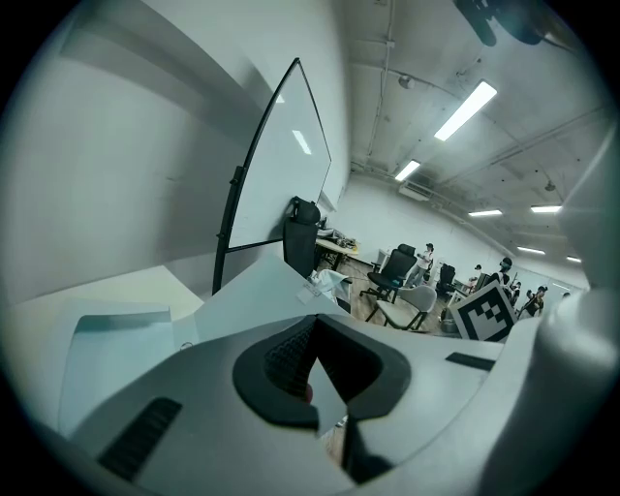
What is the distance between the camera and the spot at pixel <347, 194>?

485 centimeters

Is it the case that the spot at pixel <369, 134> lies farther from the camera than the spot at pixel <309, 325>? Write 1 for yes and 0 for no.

1

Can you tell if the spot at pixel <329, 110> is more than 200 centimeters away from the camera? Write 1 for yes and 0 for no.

0

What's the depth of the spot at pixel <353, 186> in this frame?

479 centimeters

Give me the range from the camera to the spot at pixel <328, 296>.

113 centimeters

